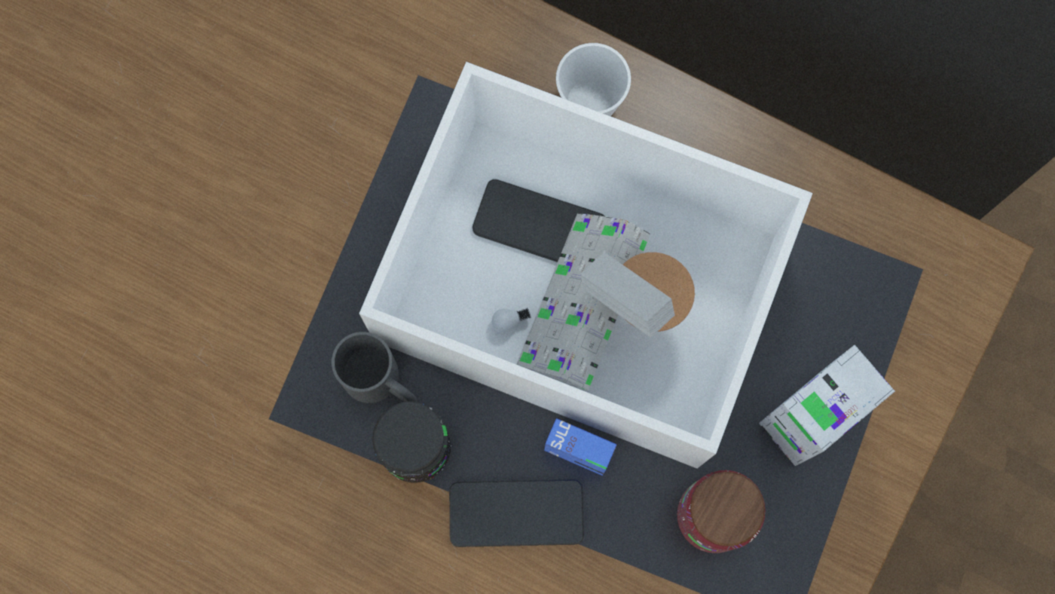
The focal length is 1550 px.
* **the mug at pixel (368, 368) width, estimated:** 0.2 ft
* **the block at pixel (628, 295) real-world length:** 0.3 ft
